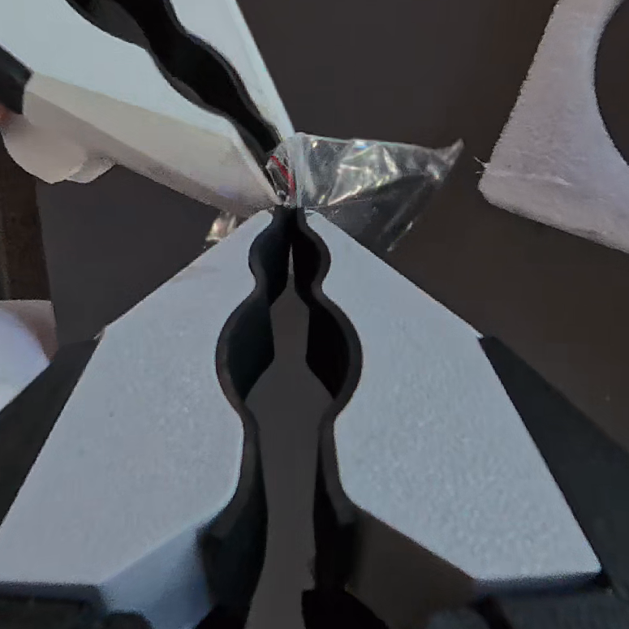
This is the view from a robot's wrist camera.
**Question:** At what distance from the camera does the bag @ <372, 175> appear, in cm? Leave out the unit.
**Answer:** 15.7

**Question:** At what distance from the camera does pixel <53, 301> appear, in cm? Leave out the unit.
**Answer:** 27.1

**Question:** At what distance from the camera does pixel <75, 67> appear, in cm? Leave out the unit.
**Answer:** 13.1

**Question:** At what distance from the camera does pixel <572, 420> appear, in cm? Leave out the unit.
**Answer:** 8.4

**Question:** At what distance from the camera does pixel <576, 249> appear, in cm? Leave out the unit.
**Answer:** 18.2

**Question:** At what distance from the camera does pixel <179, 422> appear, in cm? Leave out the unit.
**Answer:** 8.3

